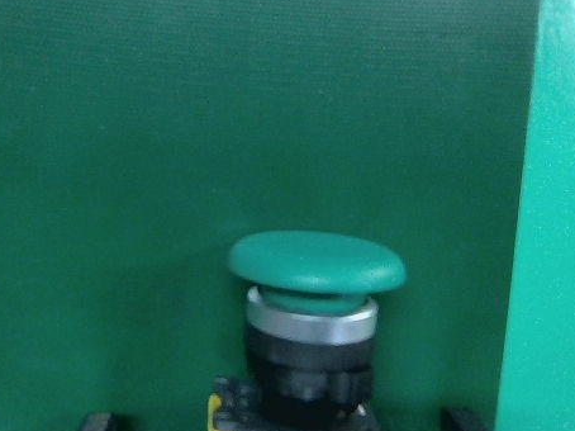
How long is the green button at <309, 273> physically, in mm?
40 millimeters

Distance of the green button at <309, 273> from the lens, in mm?
125 millimeters

